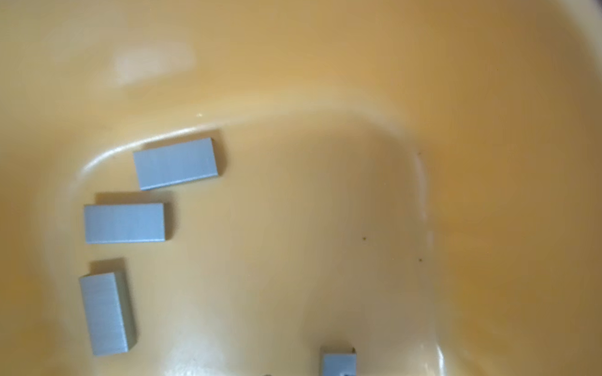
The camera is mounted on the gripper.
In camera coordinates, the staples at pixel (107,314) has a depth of 10.5 centimeters.
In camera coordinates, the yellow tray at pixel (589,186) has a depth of 6.0 centimeters.
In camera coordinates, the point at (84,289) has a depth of 10.5 centimeters.
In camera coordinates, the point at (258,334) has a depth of 11.2 centimeters.
